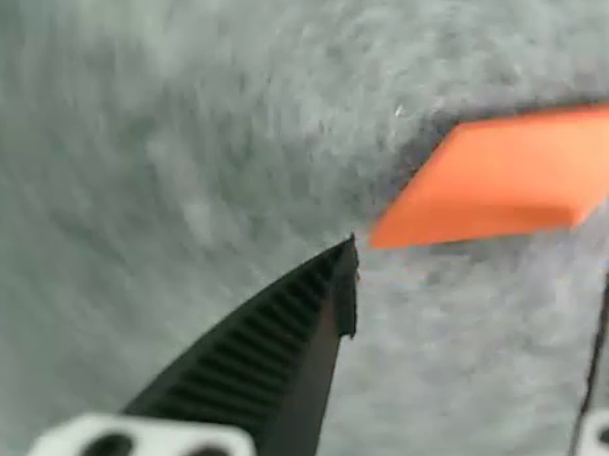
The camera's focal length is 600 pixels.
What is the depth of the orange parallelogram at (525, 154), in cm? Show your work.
Physical size ≈ 2.6 cm
Edges: (520, 113), (534, 230)
Apparent size = sqrt((534 - 520)^2 + (230 - 113)^2) = 118 px
Depth = focal length * physical size / apparent size = 600 * 2.6 / 118 = 13.2 cm
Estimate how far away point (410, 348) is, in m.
0.156
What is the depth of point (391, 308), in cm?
15.4
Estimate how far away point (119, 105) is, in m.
0.149
